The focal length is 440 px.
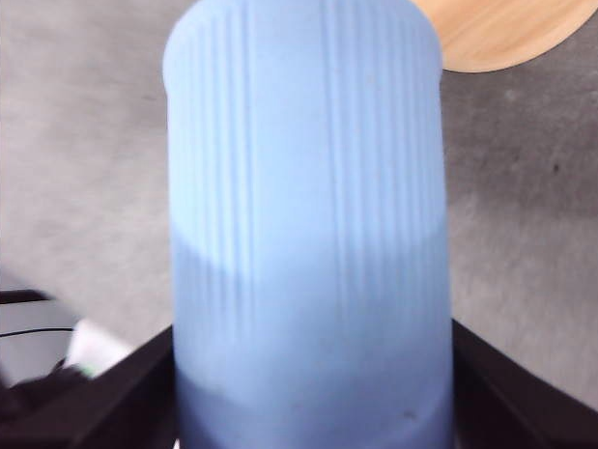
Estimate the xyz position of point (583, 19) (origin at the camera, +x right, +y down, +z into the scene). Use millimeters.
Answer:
(173, -125, 260)

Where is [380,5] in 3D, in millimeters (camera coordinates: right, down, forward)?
(15, -40, 79)

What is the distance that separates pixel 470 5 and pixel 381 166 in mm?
268

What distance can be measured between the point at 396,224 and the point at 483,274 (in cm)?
23.1

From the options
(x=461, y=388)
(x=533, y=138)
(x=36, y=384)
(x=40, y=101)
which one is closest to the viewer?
(x=461, y=388)

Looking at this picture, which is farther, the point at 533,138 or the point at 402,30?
the point at 533,138

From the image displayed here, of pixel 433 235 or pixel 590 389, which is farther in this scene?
pixel 590 389

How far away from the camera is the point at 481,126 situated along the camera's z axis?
289 mm

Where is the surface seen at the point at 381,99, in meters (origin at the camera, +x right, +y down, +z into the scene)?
(0.015, -0.022, 0.078)

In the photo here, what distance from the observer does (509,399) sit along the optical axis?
0.258ft

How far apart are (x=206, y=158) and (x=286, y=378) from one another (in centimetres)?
4.1

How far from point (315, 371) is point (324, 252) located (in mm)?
20

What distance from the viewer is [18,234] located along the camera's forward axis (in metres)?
0.55

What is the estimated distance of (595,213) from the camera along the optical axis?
25.3 cm

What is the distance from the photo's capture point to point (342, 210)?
75 mm

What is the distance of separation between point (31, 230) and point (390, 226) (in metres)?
0.57

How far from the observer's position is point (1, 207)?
1.890 ft

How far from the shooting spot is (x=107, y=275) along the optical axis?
18.26 inches

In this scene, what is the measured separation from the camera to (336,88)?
7.5cm

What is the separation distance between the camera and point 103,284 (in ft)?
1.53

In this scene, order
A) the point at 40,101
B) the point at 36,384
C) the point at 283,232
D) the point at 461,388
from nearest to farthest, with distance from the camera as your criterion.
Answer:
the point at 283,232, the point at 461,388, the point at 36,384, the point at 40,101

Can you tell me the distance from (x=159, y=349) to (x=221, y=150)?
0.05 meters
